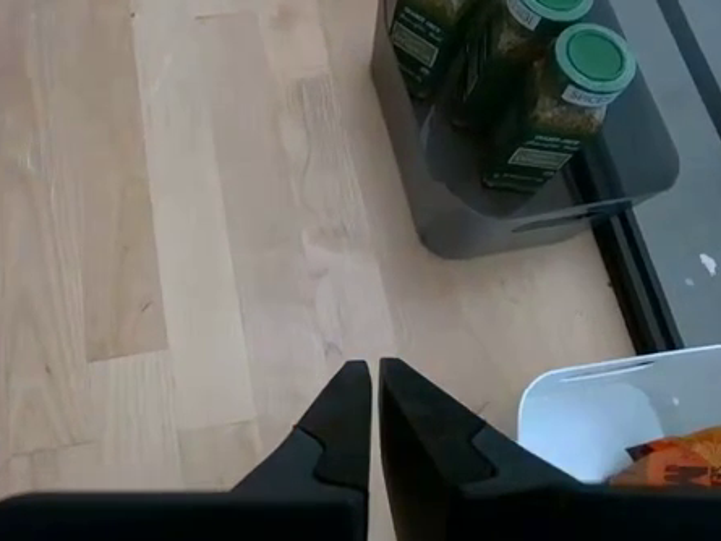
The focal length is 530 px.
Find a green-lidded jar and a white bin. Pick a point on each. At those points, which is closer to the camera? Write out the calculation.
Green-lidded jar: at (584, 73), depth ~ 26.9 cm
White bin: at (601, 407), depth ~ 32.8 cm
Comparison: 26.9 < 32.8
Closer: green-lidded jar
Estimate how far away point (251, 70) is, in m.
0.38
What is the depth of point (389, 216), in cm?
35.9
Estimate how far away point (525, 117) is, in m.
0.31
